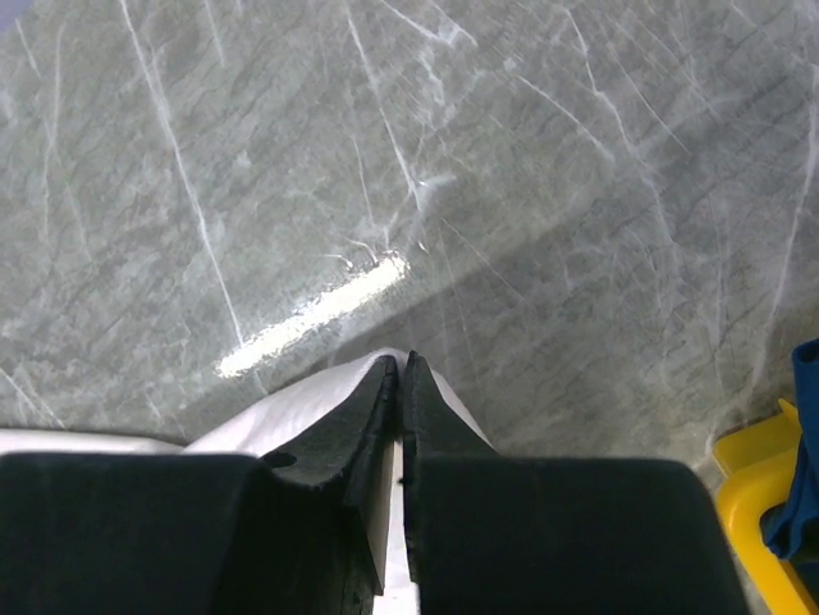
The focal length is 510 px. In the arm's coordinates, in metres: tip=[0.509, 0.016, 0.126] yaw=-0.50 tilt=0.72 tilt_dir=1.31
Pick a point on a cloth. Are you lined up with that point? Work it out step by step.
Cloth: at (783, 534)
Going straight down, the gripper lands at: (457, 303)
Error right in the picture ≈ 0.126 m
Error up in the picture ≈ -0.067 m
Picture right, in the arm's axes = (cos(yaw), sin(yaw)) = (cos(-0.50), sin(-0.50)) = (0.878, -0.479)
Picture up, in the arm's axes = (-sin(yaw), cos(yaw)) = (0.479, 0.878)
Move = error right × picture right + error up × picture up = 0.126 × (0.878, -0.479) + (-0.067) × (0.479, 0.878) = (0.079, -0.119) m
New position = tip + move = (0.509, 0.016) + (0.079, -0.119) = (0.588, -0.103) m
Length of the move = √(0.079² + (-0.119)²) = 0.143 m
Lined up (within 0.02 m)? 0.143 ≥ 0.02, so no
